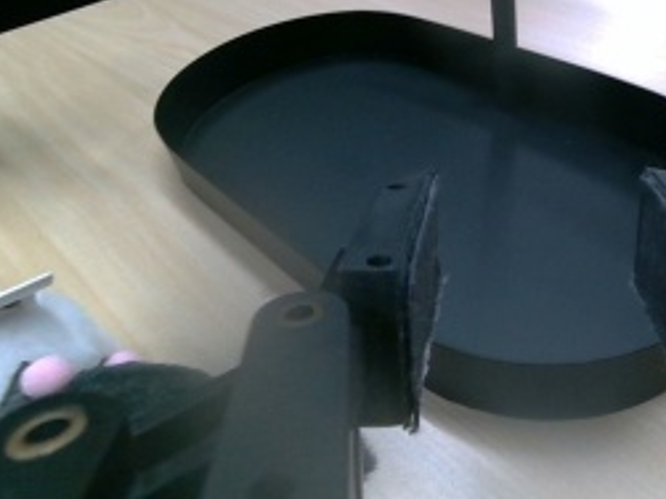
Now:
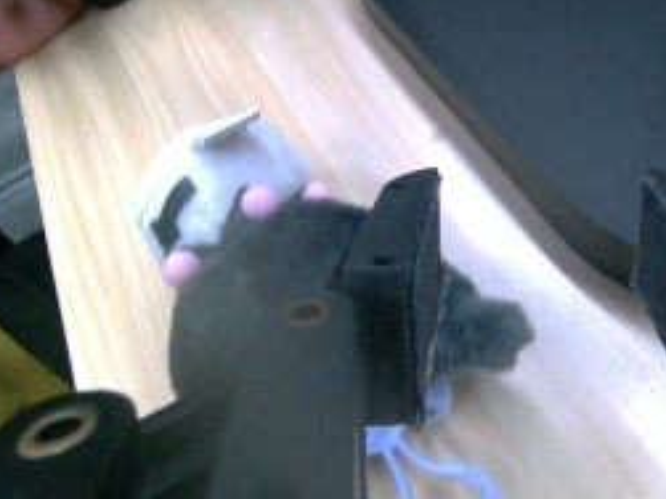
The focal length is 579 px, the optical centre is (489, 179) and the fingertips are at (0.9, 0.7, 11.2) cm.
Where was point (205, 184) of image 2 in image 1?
out of view
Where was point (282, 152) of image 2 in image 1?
[80, 323]
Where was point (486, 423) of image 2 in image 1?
out of view
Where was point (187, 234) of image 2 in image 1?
out of view
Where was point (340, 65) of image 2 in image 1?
[156, 238]
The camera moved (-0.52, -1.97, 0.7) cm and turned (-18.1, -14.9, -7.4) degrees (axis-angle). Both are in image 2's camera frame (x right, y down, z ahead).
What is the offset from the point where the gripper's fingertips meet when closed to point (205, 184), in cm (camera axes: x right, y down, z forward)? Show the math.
Match in image 1: out of view, so can't triangulate
Depth ~ 17.2 cm
Right of the camera = (x - centre x) * depth / focal length = (205 - 489) * 17.2 / 579 = -8.4 cm
Down from the camera = (y - centre y) * depth / focal length = (184 - 179) * 17.2 / 579 = 0.1 cm
Offset = (right, down, depth) - fingertips = (-8.4, 0.1, 17.2) - (0.9, 0.7, 11.2) = (-9.3, -0.6, 6.0) cm
Is that point where the fingertips would close? no
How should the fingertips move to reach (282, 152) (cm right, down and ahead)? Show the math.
Match in image 1: (80, 323)
Lens distortion: small
Without the rotation = (80, 323) rotated by (18.1, 14.9, 7.4) degrees = (277, 93)
Shift in y = 93 - 152 = -59 px
Pixels from centre = 93 - 179 = -86 px
Depth = (focal length * move down - pixels from centre * move ahead) / shift = (579 * (-1.97) - (-86) * 0.7) / (-59) = (-1140.63 - (-60.2)) / (-59) = -1080.43 / (-59) = 18.3 cm
Right of the camera = (x - centre x) * depth / focal length = (282 - 489) * 18.3 / 579 = -6.5 cm
Down from the camera = (y - centre y) * depth / focal length = (152 - 179) * 18.3 / 579 = -0.9 cm
Offset = (right, down, depth) - fingertips = (-6.5, -0.9, 18.3) - (0.9, 0.7, 11.2) = (-7.4, -1.6, 7.1) cm
Is that point where the fingertips would close? no
